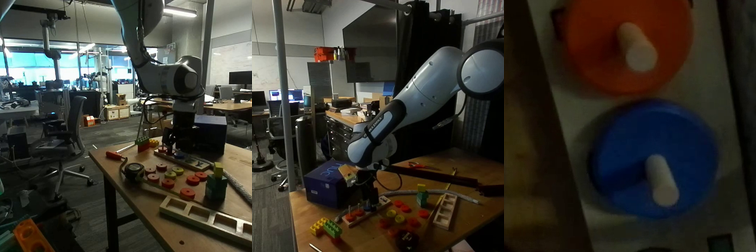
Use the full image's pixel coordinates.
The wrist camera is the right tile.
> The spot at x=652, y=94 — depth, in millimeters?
Roughly 163 mm.
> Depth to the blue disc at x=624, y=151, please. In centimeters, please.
It's about 16.0 cm away.
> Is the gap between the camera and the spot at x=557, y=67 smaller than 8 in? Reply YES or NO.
YES.
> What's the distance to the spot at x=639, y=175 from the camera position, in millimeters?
It's 163 mm away.
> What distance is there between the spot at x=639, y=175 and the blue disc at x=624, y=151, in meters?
The distance is about 0.009 m.
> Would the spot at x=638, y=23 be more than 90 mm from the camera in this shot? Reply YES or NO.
YES.
